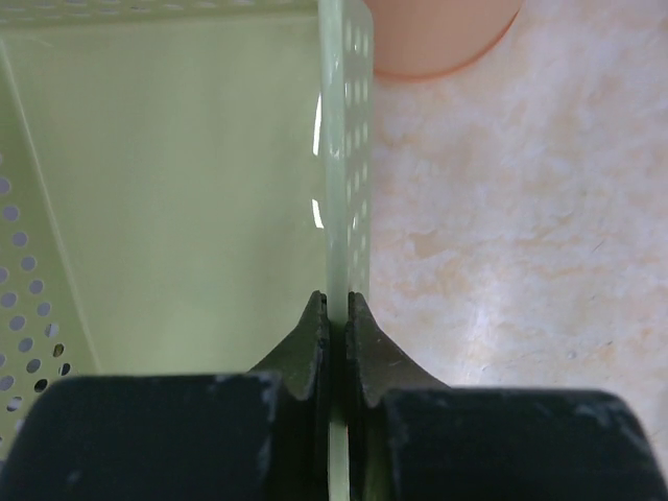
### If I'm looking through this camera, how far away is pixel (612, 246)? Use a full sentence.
Measured from the camera, pixel (612, 246) is 43.3 cm away.

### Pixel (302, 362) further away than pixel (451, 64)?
Nope

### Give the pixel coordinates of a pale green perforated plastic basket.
(188, 177)

